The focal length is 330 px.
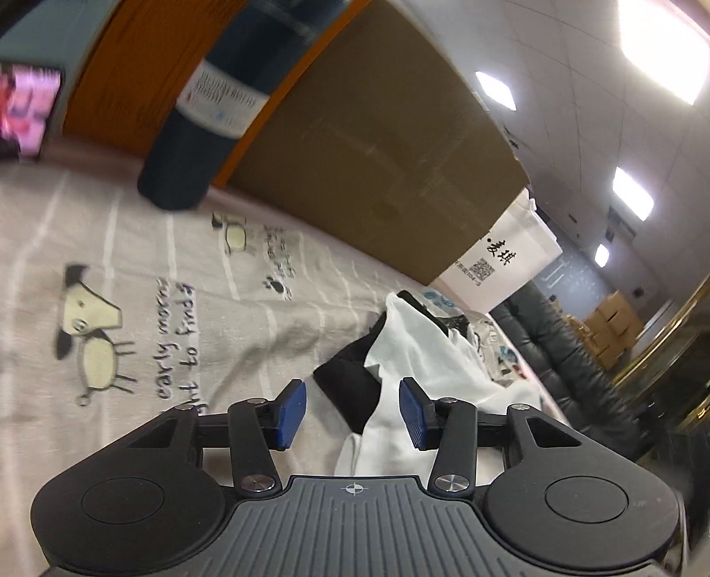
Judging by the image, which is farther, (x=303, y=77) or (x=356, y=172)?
(x=356, y=172)

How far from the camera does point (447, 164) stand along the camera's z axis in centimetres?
42.7

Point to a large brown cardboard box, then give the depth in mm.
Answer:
(377,142), 368 mm

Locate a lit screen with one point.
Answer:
(27, 116)

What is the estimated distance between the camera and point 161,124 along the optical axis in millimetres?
240

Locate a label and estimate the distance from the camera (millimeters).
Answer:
(213,111), 193 millimeters

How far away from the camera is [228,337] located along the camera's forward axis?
6.10 inches

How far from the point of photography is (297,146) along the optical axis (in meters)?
0.337

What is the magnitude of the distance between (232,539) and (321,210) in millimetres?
407

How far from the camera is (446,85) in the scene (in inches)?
13.19

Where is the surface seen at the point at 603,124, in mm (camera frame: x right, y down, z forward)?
(2376, -1748, 2176)

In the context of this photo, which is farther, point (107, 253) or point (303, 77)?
point (303, 77)

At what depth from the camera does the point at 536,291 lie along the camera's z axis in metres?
1.620

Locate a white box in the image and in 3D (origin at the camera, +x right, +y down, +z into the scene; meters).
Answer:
(502, 262), at (0.316, -0.093, 0.673)

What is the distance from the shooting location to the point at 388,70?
11.83 inches

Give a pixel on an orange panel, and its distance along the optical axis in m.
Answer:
(129, 76), 0.188 m

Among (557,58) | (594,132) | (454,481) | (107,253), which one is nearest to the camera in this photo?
(454,481)

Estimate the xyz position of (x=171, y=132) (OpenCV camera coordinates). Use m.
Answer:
(-0.140, -0.130, 0.196)

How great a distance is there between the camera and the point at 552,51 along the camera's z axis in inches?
73.82

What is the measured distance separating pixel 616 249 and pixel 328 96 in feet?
19.540

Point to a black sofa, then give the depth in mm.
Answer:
[573, 355], 1375 mm

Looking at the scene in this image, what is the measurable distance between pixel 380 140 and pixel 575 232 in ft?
22.394

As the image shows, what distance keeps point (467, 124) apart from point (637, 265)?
551.4 cm
